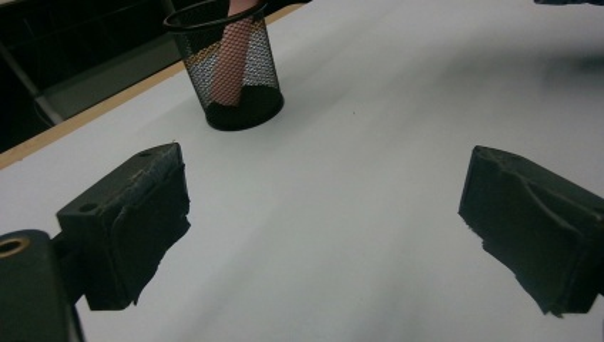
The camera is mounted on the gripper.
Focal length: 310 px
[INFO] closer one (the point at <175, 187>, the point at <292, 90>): The point at <175, 187>.
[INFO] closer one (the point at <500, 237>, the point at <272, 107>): The point at <500, 237>.
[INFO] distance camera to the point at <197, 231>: 20.5 cm.
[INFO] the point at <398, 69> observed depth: 34.3 cm.
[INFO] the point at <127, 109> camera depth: 37.9 cm.
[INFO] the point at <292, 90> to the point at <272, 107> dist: 5.2 cm.
